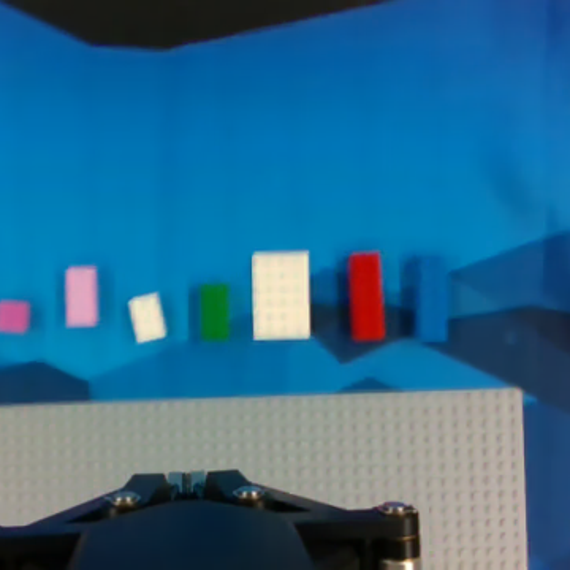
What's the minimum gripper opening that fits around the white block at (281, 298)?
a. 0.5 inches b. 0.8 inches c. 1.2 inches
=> c
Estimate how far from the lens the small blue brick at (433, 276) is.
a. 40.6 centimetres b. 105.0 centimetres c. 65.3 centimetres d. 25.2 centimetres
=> a
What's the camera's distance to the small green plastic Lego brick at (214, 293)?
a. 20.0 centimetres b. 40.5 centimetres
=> b
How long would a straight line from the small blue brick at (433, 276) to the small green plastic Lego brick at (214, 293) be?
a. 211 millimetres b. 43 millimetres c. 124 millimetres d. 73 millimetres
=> c
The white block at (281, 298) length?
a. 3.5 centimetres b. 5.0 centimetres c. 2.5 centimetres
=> b
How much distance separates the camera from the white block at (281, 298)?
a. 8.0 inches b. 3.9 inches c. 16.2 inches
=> c
